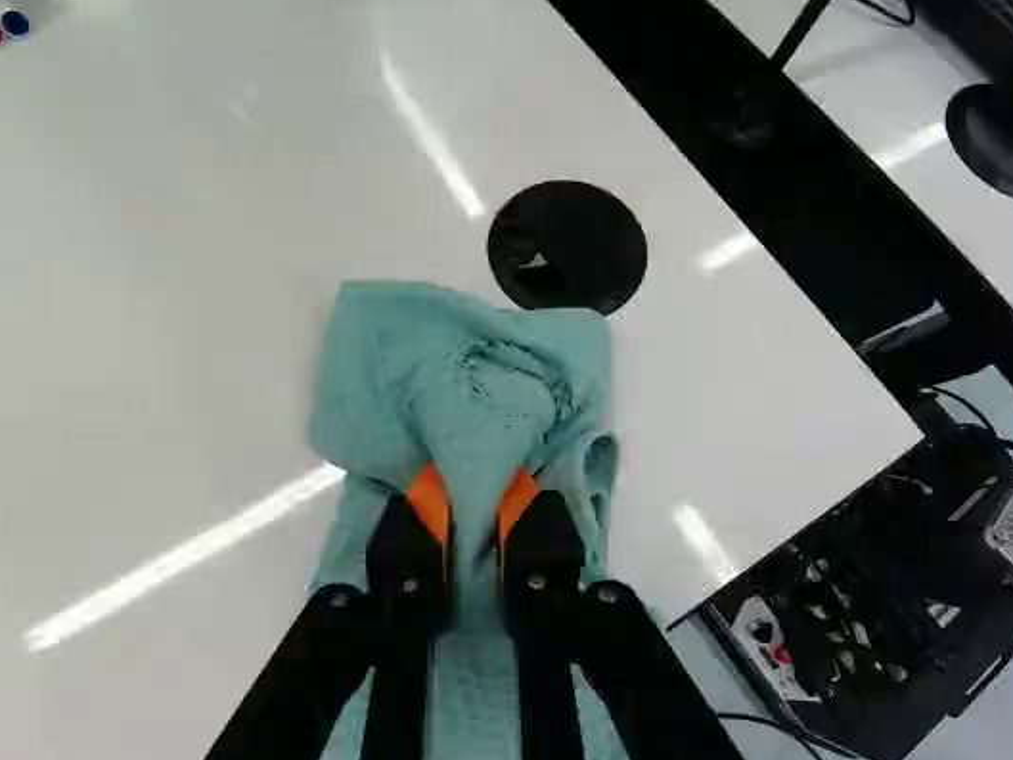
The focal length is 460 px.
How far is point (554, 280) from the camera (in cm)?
25.3
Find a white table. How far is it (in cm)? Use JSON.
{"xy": [113, 364], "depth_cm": 23.8}
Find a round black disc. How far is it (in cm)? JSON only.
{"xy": [567, 245], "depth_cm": 25.8}
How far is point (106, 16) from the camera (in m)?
0.300
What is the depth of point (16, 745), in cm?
19.1
